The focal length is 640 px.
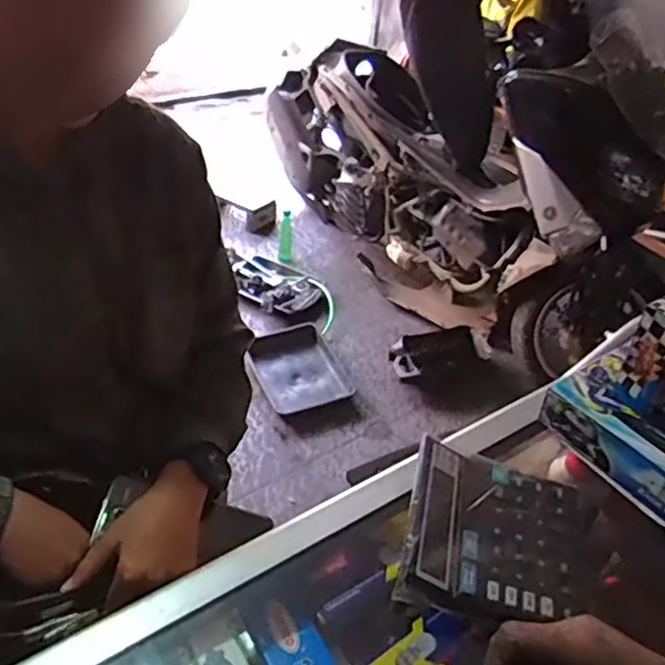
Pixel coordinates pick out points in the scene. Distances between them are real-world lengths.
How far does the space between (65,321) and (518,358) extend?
1.644m

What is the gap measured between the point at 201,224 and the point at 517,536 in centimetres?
42.7

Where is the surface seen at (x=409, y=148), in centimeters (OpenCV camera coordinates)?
(25.3, -60.2, 209.0)

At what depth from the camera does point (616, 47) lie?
5.051 feet

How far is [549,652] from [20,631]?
444mm

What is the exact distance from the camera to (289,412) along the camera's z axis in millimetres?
1878

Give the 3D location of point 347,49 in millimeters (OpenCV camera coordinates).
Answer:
(54, -1017, 2294)

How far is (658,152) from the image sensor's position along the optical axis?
1.613 metres

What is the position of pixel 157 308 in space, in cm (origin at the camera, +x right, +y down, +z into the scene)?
(-17.1, -2.4, 62.4)

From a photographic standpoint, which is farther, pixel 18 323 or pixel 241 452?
pixel 241 452

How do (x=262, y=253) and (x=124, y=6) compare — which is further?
(x=262, y=253)

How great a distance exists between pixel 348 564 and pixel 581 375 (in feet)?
0.853

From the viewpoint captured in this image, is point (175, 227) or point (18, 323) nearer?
point (18, 323)

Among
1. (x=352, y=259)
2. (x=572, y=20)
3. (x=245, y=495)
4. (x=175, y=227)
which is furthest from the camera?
(x=352, y=259)

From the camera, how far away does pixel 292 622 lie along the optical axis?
477mm

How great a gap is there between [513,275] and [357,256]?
0.664 m

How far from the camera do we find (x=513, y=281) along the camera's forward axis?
6.169ft

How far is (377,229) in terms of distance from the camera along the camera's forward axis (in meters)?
2.245

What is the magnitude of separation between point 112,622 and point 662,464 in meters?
0.414

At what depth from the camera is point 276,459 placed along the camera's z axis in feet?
5.796

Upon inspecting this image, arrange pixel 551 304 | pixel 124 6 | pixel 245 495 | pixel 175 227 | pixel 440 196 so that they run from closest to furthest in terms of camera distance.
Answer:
pixel 124 6 < pixel 175 227 < pixel 245 495 < pixel 551 304 < pixel 440 196

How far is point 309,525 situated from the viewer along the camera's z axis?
0.488 metres

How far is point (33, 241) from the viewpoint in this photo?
529 millimetres
